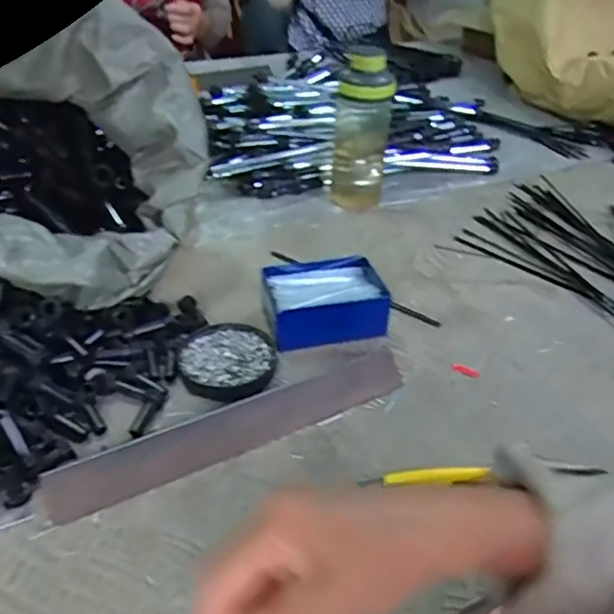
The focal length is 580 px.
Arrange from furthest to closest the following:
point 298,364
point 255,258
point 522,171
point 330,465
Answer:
point 522,171, point 255,258, point 298,364, point 330,465

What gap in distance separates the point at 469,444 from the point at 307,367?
154mm

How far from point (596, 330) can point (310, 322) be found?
0.29 meters

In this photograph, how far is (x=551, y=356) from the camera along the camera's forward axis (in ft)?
1.76

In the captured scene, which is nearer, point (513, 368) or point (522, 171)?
point (513, 368)

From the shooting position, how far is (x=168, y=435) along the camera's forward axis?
0.42m

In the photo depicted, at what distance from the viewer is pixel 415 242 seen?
719 millimetres

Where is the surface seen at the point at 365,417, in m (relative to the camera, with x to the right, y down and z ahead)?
(0.047, 0.090, 0.471)

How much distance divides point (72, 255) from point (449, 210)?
51.9 cm

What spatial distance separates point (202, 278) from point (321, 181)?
0.854 feet

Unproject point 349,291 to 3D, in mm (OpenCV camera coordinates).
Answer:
(40, -14, 545)

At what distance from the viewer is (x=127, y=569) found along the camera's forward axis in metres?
0.36

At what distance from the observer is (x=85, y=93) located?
601 mm

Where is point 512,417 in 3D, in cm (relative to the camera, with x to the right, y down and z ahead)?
(16.7, 9.0, 47.3)

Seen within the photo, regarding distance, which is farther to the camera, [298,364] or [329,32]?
[329,32]

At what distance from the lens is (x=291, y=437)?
0.45m

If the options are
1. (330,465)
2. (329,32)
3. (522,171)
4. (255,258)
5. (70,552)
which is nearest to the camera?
(70,552)

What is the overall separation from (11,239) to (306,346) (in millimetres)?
264

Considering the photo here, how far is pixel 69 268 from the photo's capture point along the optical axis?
0.48 meters

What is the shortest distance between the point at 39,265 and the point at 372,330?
29.4 centimetres

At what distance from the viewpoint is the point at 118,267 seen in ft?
1.72

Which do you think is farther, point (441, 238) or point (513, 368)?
point (441, 238)

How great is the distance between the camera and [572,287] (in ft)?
2.08
